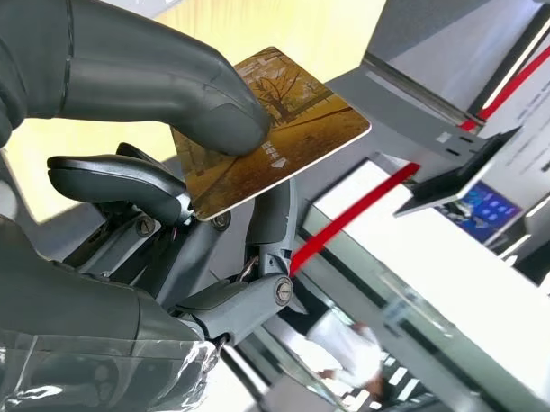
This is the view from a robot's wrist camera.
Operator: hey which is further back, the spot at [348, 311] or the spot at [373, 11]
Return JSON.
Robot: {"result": "spot at [348, 311]"}
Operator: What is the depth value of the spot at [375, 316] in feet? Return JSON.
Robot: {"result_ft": 12.9}
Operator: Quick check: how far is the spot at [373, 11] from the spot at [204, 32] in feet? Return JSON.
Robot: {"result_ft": 1.2}
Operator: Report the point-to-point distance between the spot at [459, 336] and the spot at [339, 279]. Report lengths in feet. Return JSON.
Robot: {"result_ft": 4.0}
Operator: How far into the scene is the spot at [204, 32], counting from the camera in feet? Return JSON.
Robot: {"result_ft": 1.3}
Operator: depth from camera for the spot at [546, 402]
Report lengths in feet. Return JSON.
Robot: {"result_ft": 9.6}
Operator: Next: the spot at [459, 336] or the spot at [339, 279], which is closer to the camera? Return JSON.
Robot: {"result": "spot at [459, 336]"}
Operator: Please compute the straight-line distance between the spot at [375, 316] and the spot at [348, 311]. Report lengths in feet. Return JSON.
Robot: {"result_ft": 1.2}
